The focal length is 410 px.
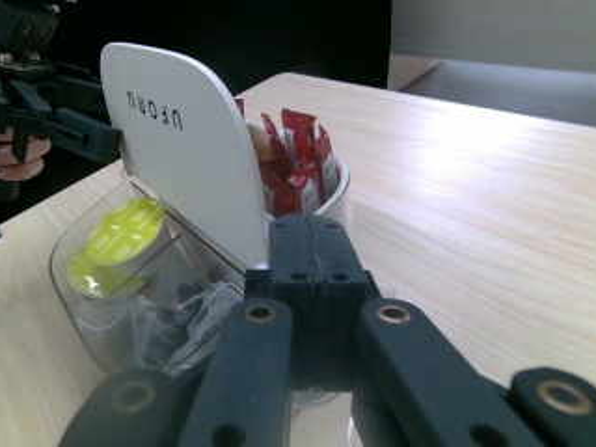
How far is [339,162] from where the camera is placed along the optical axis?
21.1 centimetres

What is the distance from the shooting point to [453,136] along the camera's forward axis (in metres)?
0.47

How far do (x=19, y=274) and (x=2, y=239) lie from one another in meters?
0.10

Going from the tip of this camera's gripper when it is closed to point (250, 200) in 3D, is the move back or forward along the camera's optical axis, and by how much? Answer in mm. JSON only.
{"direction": "forward", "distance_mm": 43}

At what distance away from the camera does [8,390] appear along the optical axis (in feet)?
1.00

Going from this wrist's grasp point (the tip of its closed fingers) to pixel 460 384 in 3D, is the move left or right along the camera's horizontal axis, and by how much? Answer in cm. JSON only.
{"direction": "right", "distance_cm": 2.2}

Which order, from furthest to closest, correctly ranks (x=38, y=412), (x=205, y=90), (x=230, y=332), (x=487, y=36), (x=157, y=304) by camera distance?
(x=487, y=36) > (x=38, y=412) > (x=157, y=304) > (x=205, y=90) > (x=230, y=332)

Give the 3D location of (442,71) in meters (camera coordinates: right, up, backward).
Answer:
(0.720, 0.762, -2.083)

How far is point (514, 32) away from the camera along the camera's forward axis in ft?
5.19

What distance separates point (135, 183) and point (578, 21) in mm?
1707

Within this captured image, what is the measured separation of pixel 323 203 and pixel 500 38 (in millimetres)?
1774

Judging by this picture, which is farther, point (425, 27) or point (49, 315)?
point (425, 27)

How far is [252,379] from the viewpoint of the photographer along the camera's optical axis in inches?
2.22

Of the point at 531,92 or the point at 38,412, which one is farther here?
the point at 531,92

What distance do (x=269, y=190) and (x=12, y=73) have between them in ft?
0.66

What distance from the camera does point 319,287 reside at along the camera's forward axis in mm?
82

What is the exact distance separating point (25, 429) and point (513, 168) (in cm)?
46.9

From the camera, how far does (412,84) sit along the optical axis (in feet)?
6.84

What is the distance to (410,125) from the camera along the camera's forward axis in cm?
50.2

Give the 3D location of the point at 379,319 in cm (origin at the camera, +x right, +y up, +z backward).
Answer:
(1.4, -1.7, -7.2)

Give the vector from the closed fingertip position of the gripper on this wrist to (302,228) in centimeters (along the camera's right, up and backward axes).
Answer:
(0.1, 0.5, -0.1)

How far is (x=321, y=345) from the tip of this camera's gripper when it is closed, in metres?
0.04

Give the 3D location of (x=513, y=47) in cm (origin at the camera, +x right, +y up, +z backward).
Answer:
(82.6, 67.9, -161.7)

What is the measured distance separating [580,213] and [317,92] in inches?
15.85

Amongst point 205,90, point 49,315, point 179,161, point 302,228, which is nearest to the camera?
point 302,228

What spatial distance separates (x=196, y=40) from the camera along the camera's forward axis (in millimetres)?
1094

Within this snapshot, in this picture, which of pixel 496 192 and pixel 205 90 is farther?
pixel 496 192
